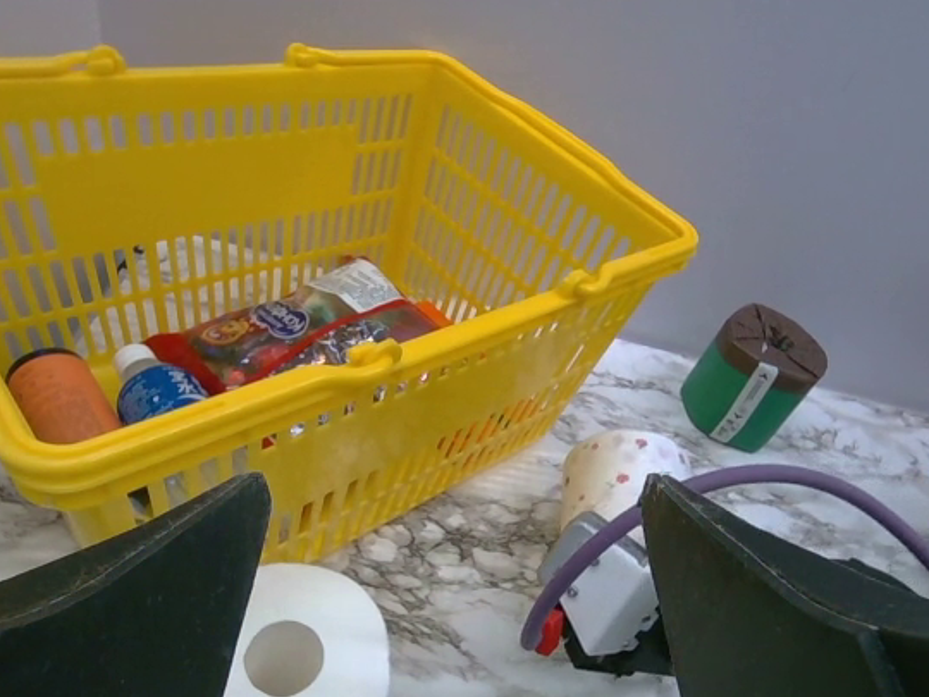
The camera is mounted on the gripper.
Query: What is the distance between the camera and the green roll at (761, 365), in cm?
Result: 64.2cm.
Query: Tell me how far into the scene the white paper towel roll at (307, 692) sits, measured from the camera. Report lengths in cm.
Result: 31.6cm.
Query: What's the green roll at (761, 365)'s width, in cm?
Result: 10.3cm.
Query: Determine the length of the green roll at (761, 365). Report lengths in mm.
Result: 151mm.
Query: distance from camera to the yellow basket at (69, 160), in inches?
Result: 17.7in.
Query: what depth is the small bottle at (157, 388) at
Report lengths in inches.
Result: 19.2in.
